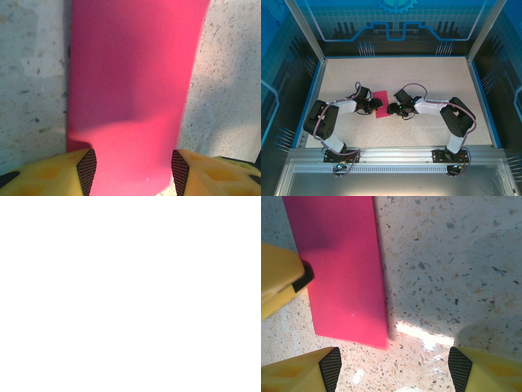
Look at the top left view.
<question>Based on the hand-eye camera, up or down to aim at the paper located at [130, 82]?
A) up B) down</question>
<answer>A</answer>
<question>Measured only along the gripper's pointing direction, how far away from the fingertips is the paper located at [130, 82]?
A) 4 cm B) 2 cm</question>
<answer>B</answer>
